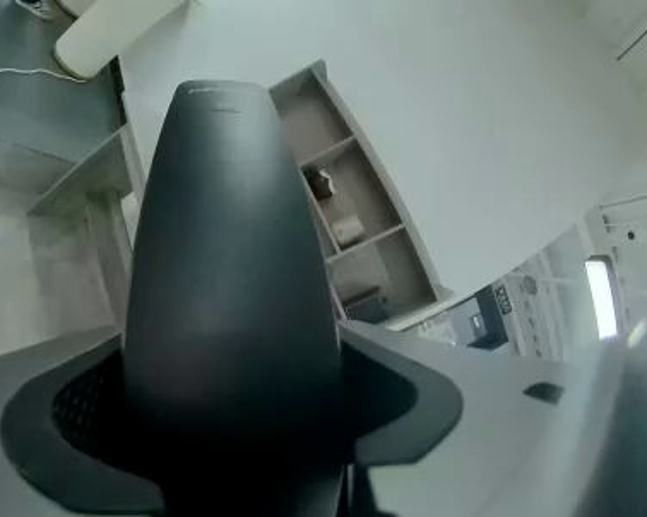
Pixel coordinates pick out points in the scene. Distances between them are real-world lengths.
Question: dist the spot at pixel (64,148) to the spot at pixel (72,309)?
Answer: roughly 686 mm

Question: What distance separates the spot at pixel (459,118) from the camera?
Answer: roughly 919 mm

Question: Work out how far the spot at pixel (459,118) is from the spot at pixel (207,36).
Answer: roughly 1276 mm

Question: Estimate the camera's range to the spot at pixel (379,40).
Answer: roughly 907 mm

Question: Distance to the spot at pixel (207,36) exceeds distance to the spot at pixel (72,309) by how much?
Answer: roughly 181 mm

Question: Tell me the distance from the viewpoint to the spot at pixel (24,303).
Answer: roughly 542 mm

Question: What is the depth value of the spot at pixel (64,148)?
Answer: roughly 604 mm

